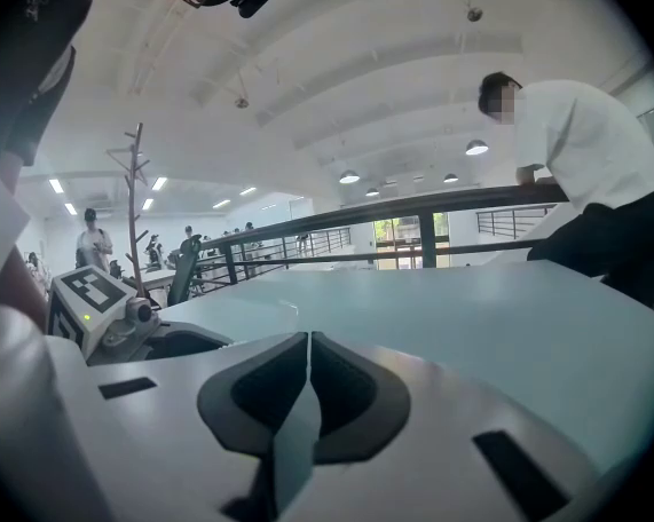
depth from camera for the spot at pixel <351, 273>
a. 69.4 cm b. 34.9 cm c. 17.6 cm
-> a.
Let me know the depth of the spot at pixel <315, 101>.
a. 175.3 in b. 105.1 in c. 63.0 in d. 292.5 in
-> b.
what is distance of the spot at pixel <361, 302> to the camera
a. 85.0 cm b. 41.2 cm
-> b.
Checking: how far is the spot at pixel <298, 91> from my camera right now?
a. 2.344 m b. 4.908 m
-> a.
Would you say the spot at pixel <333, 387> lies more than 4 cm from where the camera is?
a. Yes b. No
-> a.
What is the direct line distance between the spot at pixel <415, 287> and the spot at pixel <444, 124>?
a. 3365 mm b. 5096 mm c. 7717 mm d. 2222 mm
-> b.
